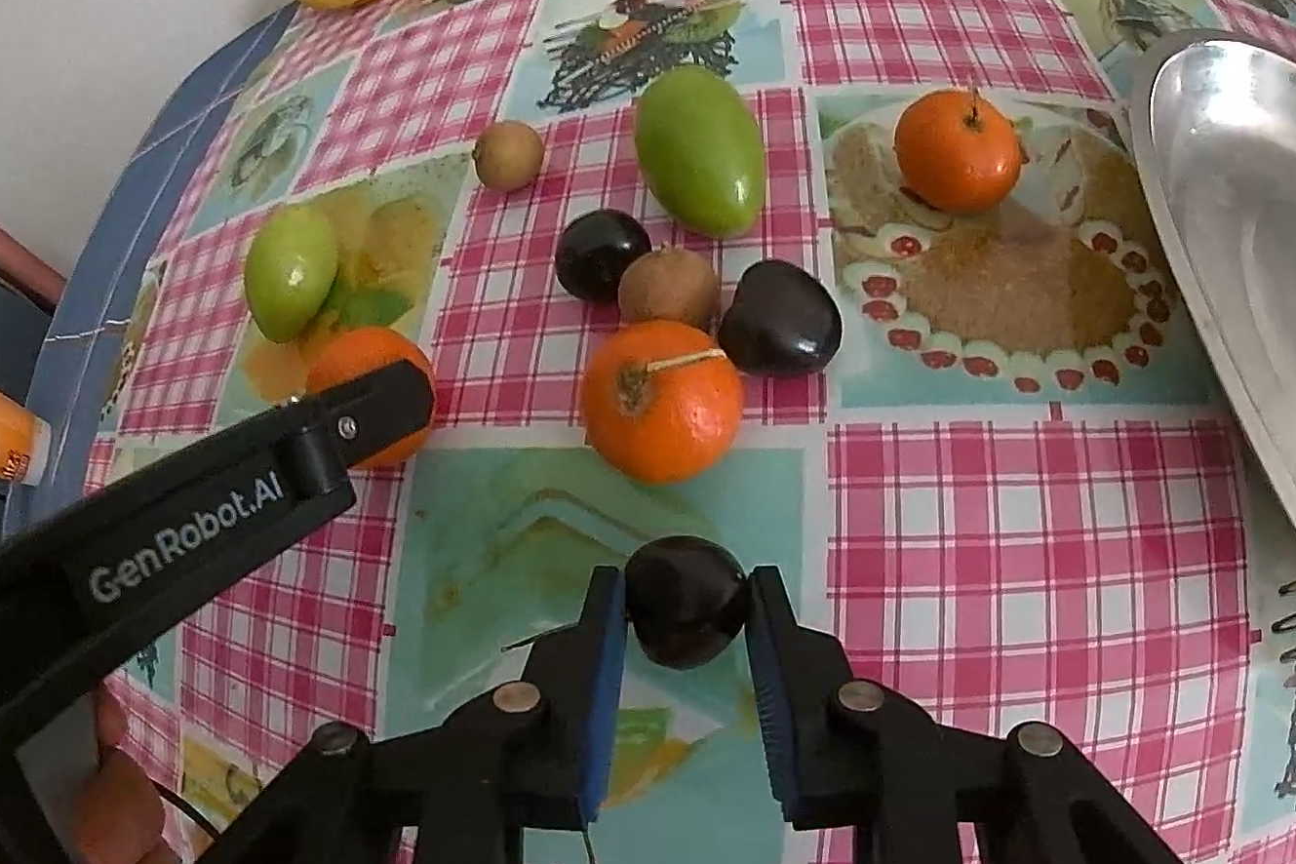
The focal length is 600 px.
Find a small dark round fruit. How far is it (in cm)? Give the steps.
Pixel: (603, 243)
Opposite edges: (569, 293), (625, 213)
Apparent size = √((625 − 569)² + (293 − 213)²) = 98 px
Actual size ≈ 2.6 cm
Depth = focal length × actual size / apparent size = 600 × 2.6 / 98 = 15.9 cm
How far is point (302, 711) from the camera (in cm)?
14.8
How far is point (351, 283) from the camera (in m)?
0.199
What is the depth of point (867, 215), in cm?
15.8
